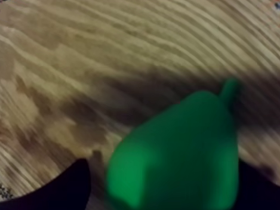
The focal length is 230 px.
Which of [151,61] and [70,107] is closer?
[151,61]

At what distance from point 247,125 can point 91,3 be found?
13.6 centimetres

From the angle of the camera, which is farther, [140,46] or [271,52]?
[140,46]

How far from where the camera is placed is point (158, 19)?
14.2cm

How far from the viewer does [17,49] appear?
0.179 m

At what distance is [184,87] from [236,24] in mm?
52

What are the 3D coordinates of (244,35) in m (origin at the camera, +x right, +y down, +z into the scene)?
(0.063, -0.042, 0.126)

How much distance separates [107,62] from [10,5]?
11.6cm

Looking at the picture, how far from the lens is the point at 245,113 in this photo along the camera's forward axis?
13.4cm

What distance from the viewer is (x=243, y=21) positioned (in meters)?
0.125

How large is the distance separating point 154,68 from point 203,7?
5.1 centimetres

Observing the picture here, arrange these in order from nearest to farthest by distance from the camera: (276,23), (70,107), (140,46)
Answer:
(276,23) < (140,46) < (70,107)

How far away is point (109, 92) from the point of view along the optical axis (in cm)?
16.0

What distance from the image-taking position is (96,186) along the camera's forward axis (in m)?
0.177

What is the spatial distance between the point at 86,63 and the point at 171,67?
62 mm

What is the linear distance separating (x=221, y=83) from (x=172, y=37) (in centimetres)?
4.2

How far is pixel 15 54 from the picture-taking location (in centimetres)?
18.1

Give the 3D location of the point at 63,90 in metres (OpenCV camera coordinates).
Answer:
(-0.059, -0.011, 0.171)

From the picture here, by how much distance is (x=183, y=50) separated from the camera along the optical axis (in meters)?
0.141

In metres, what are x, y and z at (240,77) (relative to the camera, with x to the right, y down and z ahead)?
(0.062, -0.017, 0.132)

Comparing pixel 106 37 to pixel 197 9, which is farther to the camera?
pixel 106 37

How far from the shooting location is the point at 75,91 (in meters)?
0.169

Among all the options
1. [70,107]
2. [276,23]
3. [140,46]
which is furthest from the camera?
[70,107]
